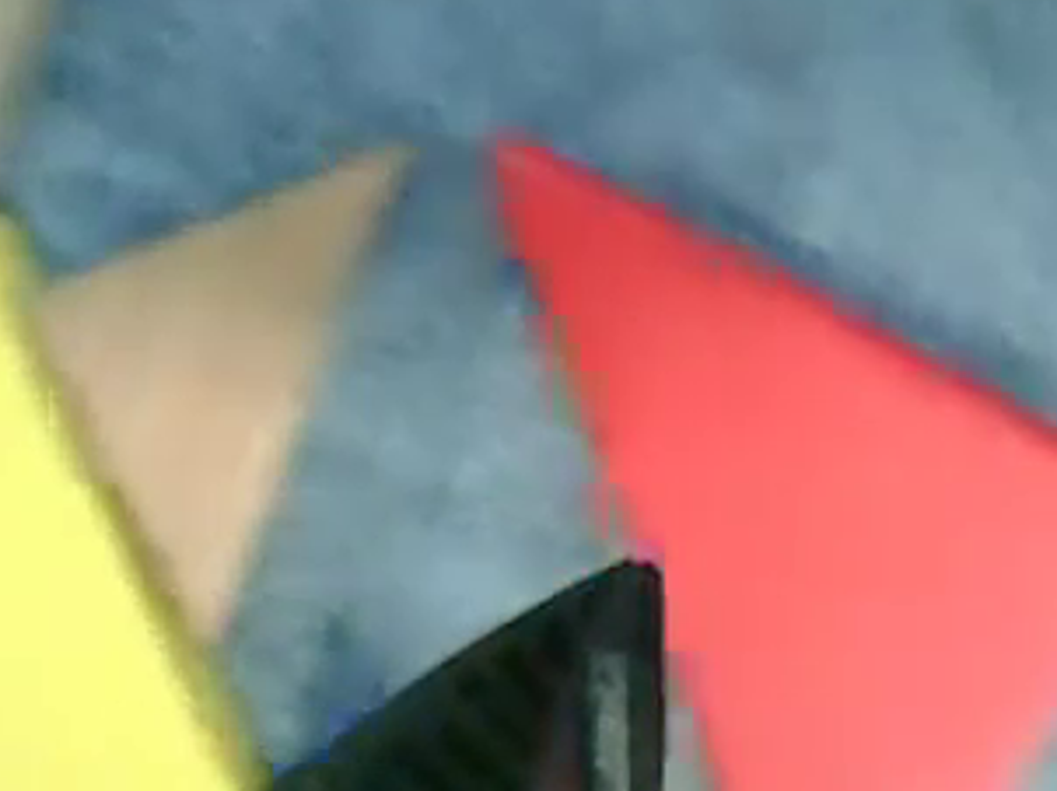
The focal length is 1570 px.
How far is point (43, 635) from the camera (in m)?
0.142
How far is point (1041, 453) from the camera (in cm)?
14.6
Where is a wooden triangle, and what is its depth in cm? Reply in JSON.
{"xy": [187, 341], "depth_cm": 13.6}
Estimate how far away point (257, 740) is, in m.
0.154
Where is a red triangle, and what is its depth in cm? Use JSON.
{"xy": [904, 561], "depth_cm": 14.9}
